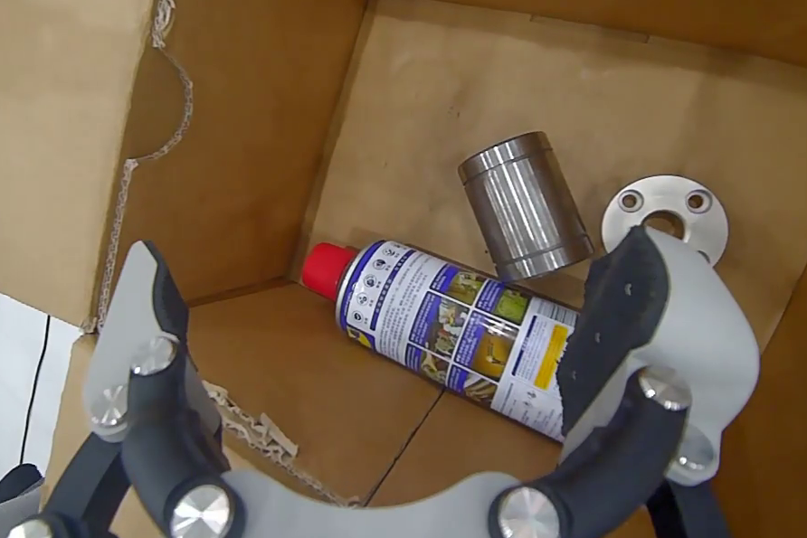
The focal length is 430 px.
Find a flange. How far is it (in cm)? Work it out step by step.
Position in the image: (664, 217)
Edge pixels: (605, 208), (729, 225)
Size in the image = √((729 − 605)² + (225 − 208)²) = 125 px
Actual size ≈ 6.1 cm
Distance from the camera = focal length × actual size / size in the image = 430 × 6.1 / 125 = 21.0 cm
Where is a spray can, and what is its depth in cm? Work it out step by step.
Position in the image: (456, 340)
Edge pixels: (422, 374), (471, 268)
Size in the image = √((471 − 422)² + (374 − 268)²) = 117 px
Actual size ≈ 6.4 cm
Distance from the camera = focal length × actual size / size in the image = 430 × 6.4 / 117 = 23.5 cm
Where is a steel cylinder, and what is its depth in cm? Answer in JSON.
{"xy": [523, 205], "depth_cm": 21.8}
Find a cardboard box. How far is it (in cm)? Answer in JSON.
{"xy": [257, 79], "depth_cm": 23.4}
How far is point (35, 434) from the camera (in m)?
1.460
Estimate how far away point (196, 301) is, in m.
0.251
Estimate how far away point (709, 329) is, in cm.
7.5
